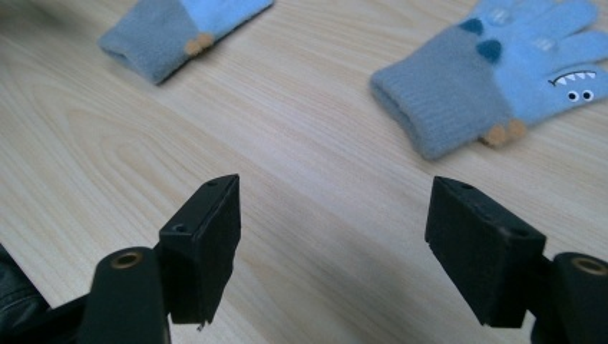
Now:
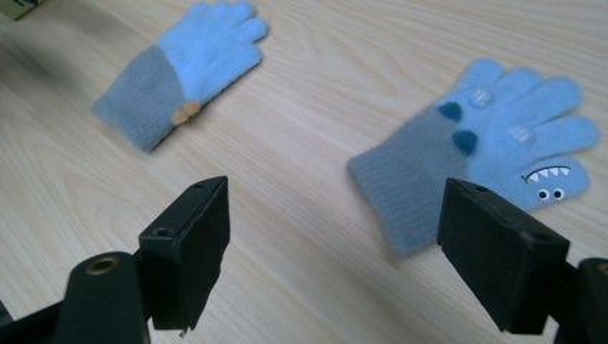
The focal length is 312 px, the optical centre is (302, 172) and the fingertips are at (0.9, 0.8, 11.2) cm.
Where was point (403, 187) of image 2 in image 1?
[432, 90]
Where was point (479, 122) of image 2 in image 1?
[500, 37]
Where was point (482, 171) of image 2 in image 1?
[508, 77]
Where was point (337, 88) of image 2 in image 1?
[353, 22]
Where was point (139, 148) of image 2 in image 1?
[150, 77]
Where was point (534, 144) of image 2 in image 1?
[557, 53]
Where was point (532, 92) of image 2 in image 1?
[550, 10]
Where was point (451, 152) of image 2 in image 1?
[476, 61]
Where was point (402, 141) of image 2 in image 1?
[425, 55]
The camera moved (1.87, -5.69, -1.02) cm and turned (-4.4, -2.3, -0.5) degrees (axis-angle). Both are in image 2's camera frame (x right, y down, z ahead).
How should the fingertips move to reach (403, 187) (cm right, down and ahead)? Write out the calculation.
In image 1: (432, 90)
Lens distortion: small
Without the rotation = (432, 90) rotated by (4.4, 2.3, 0.5) degrees = (451, 63)
Disparity in y = 63 - 187 = -124 px
Pixels from centre = 63 - 172 = -109 px
Depth = (focal length * move down - pixels from centre * move ahead) / disparity = (312 * (-5.69) - (-109) * (-1.02)) / (-124) = (-1775.28 - 111.18) / (-124) = -1886.46 / (-124) = 15.2 cm
Right of the camera = (x - centre x) * depth / focal length = (403 - 302) * 15.2 / 312 = 4.9 cm
Down from the camera = (y - centre y) * depth / focal length = (187 - 172) * 15.2 / 312 = 0.7 cm
From the fingertips = (right, down, depth) - fingertips = (4.9, 0.7, 15.2) - (0.9, 0.8, 11.2) = (4.0, -0.1, 4.0) cm
Is that point where the fingertips would close? no
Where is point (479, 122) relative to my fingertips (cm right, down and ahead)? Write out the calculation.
In image 1: (500, 37)
Lens distortion: small
Without the rotation = (500, 37) rotated by (4.4, 2.3, 0.5) degrees = (527, 5)
Disparity in y = 5 - 122 = -117 px
Pixels from centre = 5 - 172 = -167 px
Depth = (focal length * move down - pixels from centre * move ahead) / disparity = (312 * (-5.69) - (-167) * (-1.02)) / (-117) = (-1775.28 - 170.34) / (-117) = -1945.62 / (-117) = 16.6 cm
Right of the camera = (x - centre x) * depth / focal length = (479 - 302) * 16.6 / 312 = 9.4 cm
Down from the camera = (y - centre y) * depth / focal length = (122 - 172) * 16.6 / 312 = -2.7 cm
From the fingertips = (right, down, depth) - fingertips = (9.4, -2.7, 16.6) - (0.9, 0.8, 11.2) = (8.5, -3.5, 5.4) cm
Is that point where the fingertips would close? no
